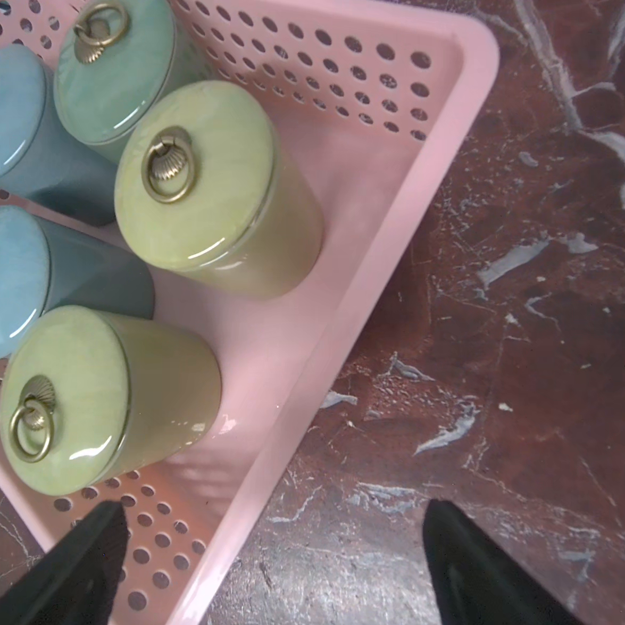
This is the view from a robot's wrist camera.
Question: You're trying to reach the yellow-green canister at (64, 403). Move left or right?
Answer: left

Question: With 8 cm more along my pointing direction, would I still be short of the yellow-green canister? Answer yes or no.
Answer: no

